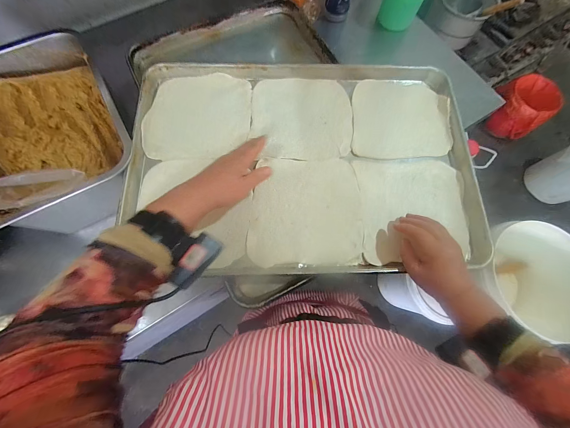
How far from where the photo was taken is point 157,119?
0.446m

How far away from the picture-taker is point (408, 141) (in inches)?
18.26

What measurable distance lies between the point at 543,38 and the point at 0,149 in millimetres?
2508

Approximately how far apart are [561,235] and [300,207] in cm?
79.1

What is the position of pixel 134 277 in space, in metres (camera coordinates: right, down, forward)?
(-0.155, 0.065, 0.245)

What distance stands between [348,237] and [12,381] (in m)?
0.389

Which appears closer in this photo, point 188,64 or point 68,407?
point 68,407

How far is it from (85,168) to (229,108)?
0.321m

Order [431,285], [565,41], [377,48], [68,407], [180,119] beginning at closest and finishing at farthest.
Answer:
[68,407] → [431,285] → [180,119] → [377,48] → [565,41]

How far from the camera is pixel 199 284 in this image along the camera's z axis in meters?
0.510

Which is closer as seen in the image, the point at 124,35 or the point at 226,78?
the point at 226,78

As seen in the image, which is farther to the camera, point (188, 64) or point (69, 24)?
point (69, 24)

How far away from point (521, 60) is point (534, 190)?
73.7 centimetres

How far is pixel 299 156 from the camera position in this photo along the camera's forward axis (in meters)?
0.444

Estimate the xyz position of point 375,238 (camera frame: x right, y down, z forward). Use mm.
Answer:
(155, 41, 409)

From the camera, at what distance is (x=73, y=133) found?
0.492 m

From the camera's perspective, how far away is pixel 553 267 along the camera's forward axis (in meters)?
0.687

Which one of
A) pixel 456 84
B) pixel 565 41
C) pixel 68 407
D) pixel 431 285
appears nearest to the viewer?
pixel 68 407

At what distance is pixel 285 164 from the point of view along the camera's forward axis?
43.9cm

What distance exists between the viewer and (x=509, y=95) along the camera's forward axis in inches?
53.49

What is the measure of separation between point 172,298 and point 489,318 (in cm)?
51.8

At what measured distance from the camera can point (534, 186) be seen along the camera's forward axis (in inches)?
56.19

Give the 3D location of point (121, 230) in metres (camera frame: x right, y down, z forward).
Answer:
(-0.174, 0.017, 0.255)
